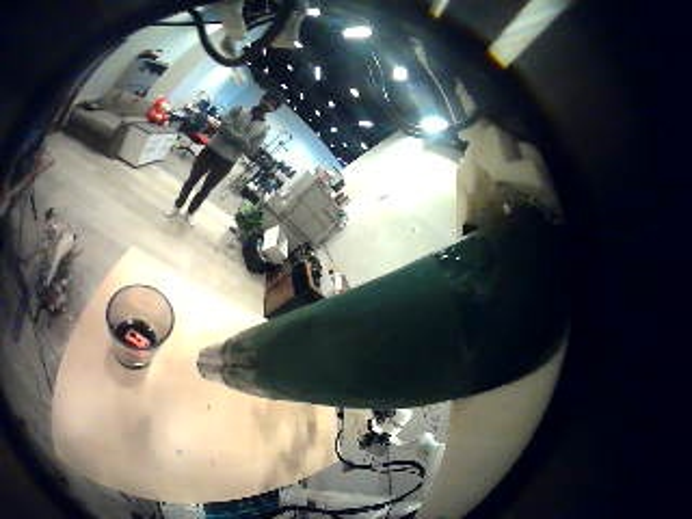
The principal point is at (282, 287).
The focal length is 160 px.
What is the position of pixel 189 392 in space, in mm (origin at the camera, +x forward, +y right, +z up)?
(382, -273, -309)

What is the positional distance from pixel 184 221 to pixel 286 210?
1.29 metres

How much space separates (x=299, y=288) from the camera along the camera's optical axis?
174.4 centimetres

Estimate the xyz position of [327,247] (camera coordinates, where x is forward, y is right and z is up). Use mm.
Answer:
(2270, 662, 587)

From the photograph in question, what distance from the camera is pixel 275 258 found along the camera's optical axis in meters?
2.05

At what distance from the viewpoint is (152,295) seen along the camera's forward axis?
0.25 m

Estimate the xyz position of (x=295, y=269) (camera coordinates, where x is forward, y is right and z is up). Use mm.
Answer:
(1967, 160, 228)

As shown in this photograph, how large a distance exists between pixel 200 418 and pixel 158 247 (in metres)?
1.51

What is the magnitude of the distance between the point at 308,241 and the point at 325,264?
0.43 meters

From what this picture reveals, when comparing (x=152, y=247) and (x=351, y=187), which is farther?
(x=351, y=187)

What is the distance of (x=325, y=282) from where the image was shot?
1729mm

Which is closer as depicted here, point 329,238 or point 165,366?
point 165,366

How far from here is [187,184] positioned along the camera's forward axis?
1.39 metres

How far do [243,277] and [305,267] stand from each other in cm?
79.0

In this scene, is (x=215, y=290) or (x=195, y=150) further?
(x=195, y=150)

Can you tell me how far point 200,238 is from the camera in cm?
175.3

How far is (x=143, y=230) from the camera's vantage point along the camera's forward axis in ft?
3.94

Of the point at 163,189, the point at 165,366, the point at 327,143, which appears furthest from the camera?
the point at 327,143

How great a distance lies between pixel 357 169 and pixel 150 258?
3.37 m

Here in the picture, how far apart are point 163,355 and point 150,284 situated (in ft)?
0.80

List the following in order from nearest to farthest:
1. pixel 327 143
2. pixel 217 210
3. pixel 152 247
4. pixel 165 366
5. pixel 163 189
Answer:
pixel 165 366, pixel 152 247, pixel 163 189, pixel 217 210, pixel 327 143

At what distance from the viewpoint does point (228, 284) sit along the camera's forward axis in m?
1.75

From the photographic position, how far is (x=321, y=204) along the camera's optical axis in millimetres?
1948
